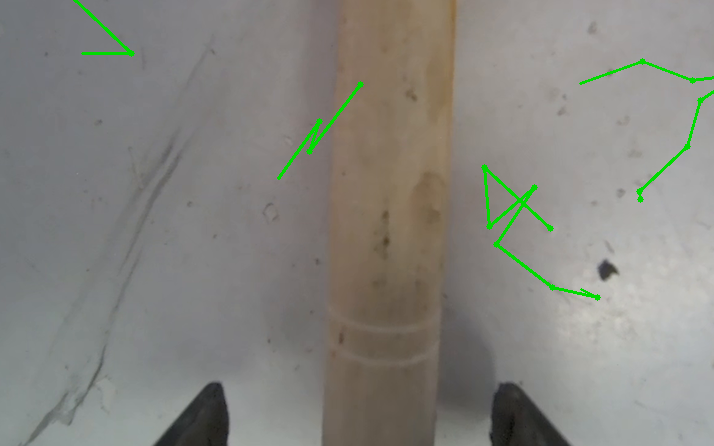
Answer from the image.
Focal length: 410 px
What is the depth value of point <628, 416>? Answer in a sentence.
I'd say 9.9 cm.

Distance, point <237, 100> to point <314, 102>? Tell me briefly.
~1.9 cm

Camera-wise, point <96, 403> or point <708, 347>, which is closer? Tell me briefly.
point <708, 347>

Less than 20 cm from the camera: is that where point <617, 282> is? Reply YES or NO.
YES.

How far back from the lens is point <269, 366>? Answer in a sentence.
That's 11.6 cm.

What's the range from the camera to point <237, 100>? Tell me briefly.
Estimated at 9.7 cm.

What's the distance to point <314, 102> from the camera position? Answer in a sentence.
I'd say 9.3 cm.

